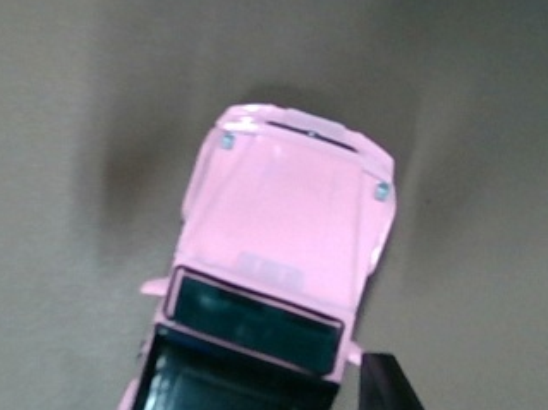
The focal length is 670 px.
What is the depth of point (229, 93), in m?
0.172
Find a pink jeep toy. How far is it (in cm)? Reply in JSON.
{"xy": [291, 199], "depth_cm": 14.5}
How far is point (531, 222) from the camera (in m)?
0.166
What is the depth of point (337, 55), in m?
0.166
